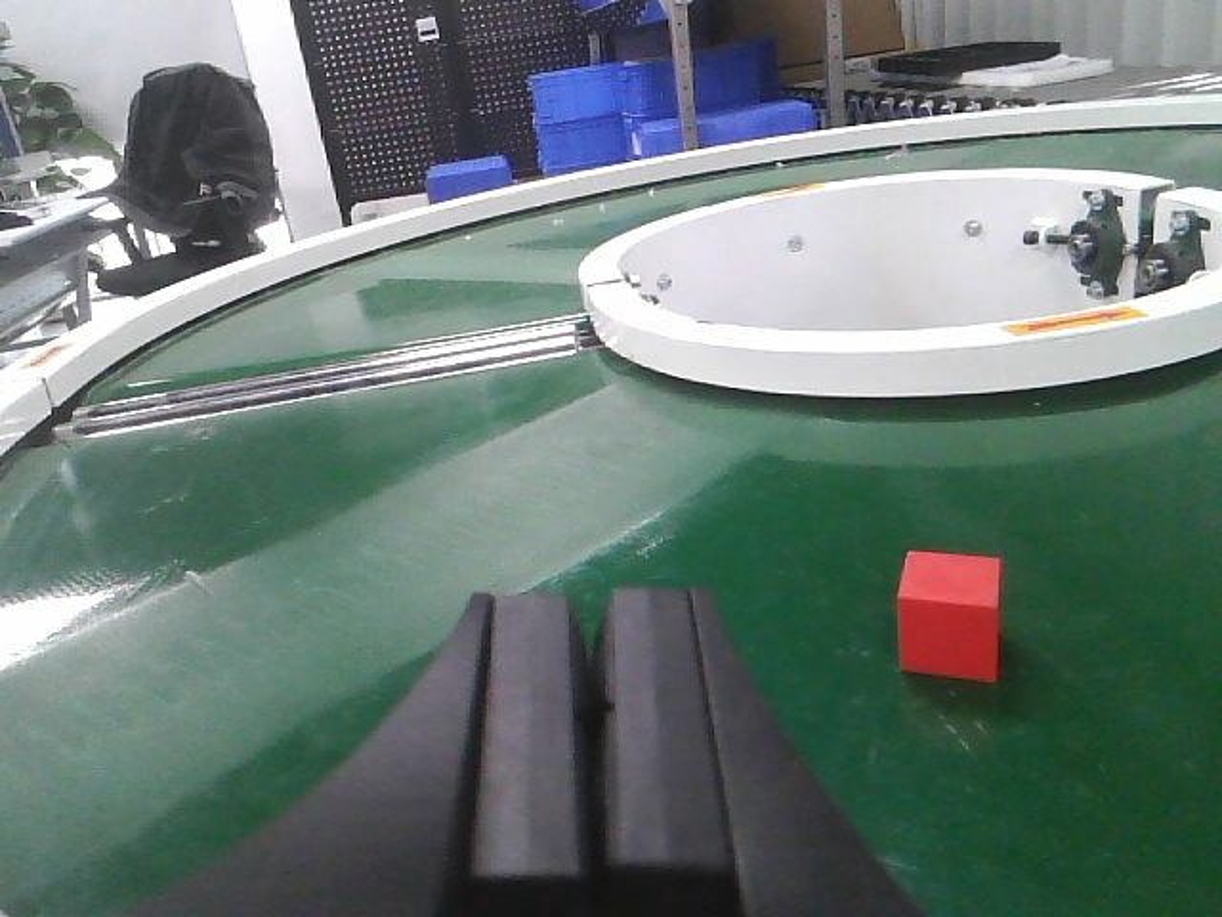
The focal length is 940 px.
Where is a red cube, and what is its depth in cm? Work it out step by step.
Position in the image: (948, 591)
Edges: (948, 674), (950, 554)
Apparent size = sqrt((950 - 948)**2 + (674 - 554)**2) = 120 px
True size ~ 4.7 cm
Distance from the camera = focal length * true size / apparent size = 940 * 4.7 / 120 = 36.8 cm
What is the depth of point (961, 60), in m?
2.777
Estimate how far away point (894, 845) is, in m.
0.297
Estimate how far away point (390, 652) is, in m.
0.437
